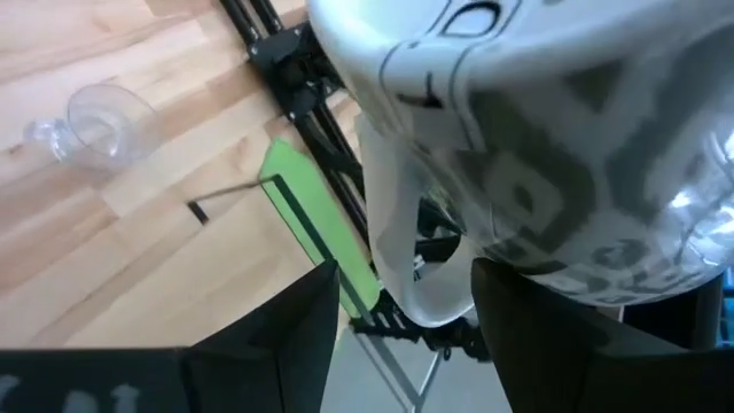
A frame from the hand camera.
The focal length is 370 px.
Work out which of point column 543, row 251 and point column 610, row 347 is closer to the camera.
Point column 610, row 347

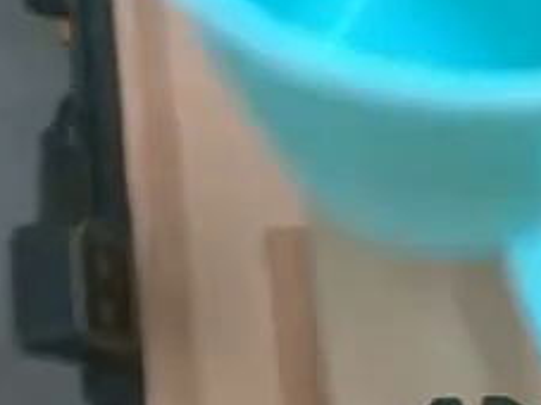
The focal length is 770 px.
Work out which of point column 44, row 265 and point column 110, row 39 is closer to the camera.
Point column 44, row 265

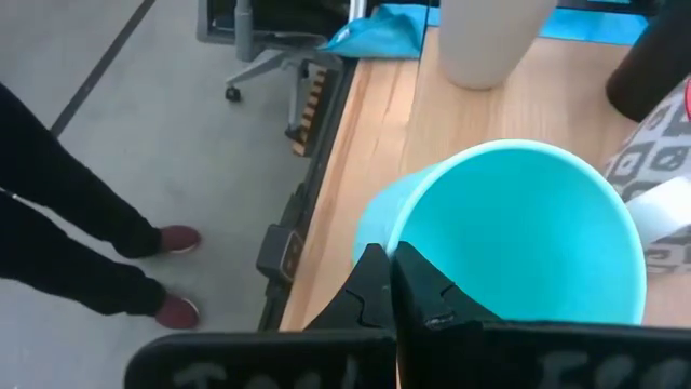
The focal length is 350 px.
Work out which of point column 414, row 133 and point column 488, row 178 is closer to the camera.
Point column 488, row 178

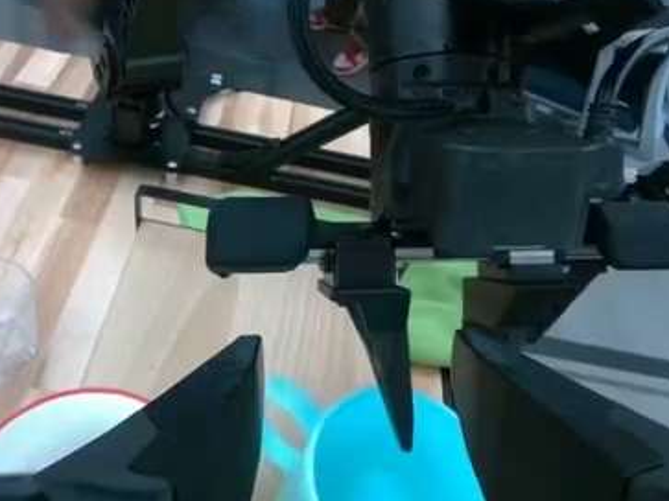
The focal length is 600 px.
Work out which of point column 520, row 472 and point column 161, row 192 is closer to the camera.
Point column 520, row 472

